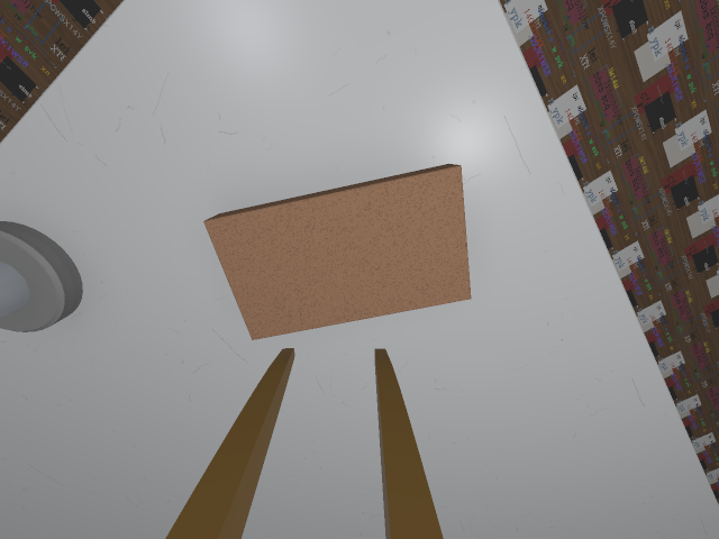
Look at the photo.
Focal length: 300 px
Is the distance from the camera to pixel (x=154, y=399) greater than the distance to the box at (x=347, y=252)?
yes

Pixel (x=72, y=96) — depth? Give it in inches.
7.8 in

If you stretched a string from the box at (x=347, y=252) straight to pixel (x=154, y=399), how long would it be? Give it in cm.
25.8 cm

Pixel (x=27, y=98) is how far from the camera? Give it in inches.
32.4 in

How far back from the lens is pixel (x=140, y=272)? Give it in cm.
24.7 cm

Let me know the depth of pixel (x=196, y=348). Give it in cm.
27.6 cm

